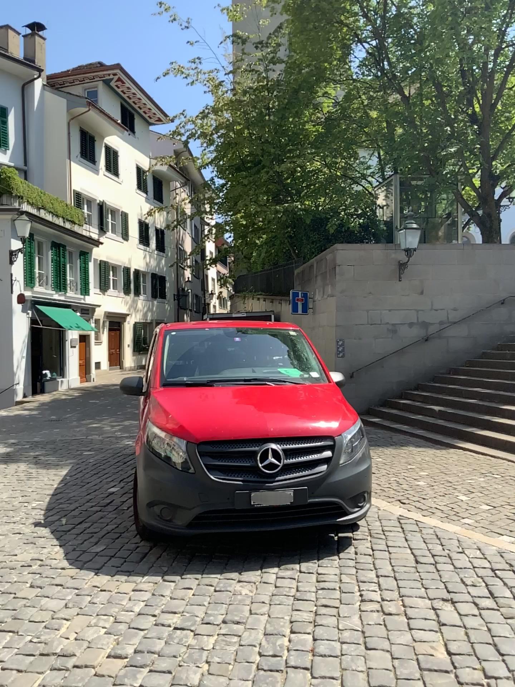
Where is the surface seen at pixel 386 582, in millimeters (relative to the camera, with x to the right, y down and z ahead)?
(810, 1527, 3621)

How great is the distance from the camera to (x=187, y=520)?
4309mm

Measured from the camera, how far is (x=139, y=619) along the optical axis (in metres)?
3.17

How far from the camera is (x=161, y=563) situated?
4086 millimetres

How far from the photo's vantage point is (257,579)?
3.77m

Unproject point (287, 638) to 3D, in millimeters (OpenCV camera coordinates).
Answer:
(148, 1547, 2973)

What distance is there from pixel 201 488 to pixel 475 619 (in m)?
1.92

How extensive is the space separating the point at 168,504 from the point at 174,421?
642mm

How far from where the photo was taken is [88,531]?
462 centimetres

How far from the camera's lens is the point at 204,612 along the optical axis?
3281 mm

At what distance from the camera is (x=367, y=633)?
3.01 metres

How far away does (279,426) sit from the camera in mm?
4082

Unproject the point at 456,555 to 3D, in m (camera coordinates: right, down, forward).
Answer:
(1.41, 1.52, 4.07)

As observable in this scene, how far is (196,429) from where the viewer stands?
412 cm
